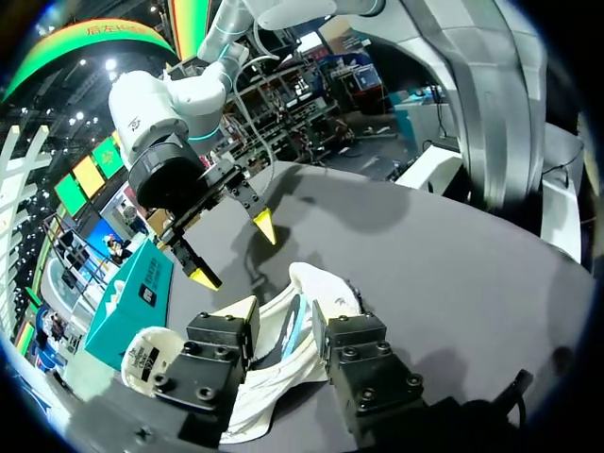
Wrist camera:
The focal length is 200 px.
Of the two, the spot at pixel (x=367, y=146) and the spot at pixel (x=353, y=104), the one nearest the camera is the spot at pixel (x=367, y=146).
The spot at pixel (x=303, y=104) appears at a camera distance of 228.5 cm.
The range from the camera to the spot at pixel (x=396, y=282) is 22.2 cm.
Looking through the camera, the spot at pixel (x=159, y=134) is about 18.7 cm away.
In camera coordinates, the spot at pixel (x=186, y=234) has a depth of 82.4 cm.
